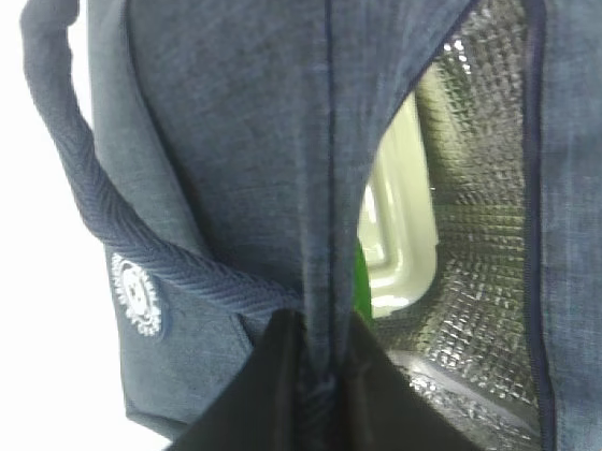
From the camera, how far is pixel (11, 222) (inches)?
9.5 inches
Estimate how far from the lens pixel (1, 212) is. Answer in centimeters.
23.9 centimeters
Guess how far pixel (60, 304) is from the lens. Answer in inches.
9.9 inches
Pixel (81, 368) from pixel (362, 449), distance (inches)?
8.7 inches
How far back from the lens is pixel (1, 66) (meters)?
0.234 meters
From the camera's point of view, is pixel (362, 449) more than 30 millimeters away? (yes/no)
Yes
